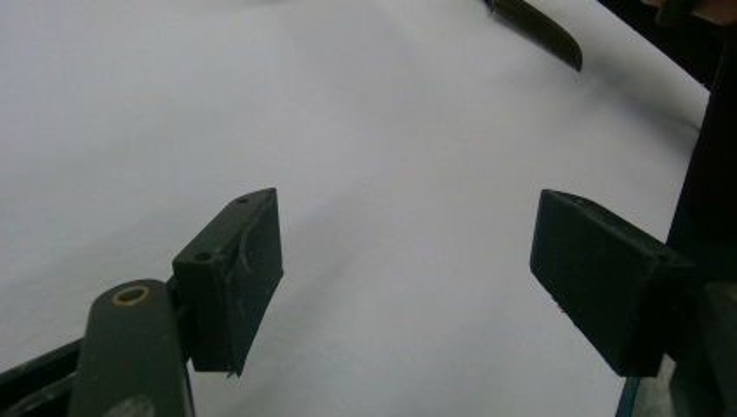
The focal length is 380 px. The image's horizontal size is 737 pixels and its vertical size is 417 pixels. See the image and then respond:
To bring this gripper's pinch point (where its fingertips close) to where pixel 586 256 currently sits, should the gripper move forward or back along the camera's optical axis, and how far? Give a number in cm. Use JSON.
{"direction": "back", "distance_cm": 2.8}

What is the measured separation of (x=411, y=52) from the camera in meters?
0.272

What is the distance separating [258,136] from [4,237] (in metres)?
0.101

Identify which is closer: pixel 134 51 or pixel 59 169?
pixel 59 169

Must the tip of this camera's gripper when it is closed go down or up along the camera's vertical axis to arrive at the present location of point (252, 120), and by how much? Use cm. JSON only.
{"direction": "up", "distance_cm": 4.6}

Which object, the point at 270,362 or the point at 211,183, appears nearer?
the point at 270,362

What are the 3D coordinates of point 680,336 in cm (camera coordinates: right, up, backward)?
(5.6, -2.3, -6.7)

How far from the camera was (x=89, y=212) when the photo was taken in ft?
0.457

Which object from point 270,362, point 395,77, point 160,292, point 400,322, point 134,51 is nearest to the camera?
point 160,292

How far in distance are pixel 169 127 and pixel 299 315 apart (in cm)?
10.3

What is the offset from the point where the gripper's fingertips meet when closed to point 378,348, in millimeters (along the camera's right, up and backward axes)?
(-6, -55, -42)

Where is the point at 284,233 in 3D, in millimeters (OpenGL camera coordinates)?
(-37, -11, -164)

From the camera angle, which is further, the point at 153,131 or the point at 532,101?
the point at 532,101

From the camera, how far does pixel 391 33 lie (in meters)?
0.275

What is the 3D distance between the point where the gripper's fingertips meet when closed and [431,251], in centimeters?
8.2

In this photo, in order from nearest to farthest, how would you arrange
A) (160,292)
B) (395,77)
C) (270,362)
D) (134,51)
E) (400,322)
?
(160,292) → (270,362) → (400,322) → (134,51) → (395,77)

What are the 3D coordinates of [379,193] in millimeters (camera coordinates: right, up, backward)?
(6, 8, -195)

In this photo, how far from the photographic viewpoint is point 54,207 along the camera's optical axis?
0.136m

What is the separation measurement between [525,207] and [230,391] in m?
0.188

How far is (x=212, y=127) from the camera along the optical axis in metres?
0.178

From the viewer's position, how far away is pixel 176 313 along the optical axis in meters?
0.065

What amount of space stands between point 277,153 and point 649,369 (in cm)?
16.0

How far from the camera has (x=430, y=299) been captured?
17.4cm

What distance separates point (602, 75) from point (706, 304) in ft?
1.267

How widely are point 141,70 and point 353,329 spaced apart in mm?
157

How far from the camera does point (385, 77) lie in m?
0.246

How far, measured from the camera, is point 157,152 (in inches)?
6.37
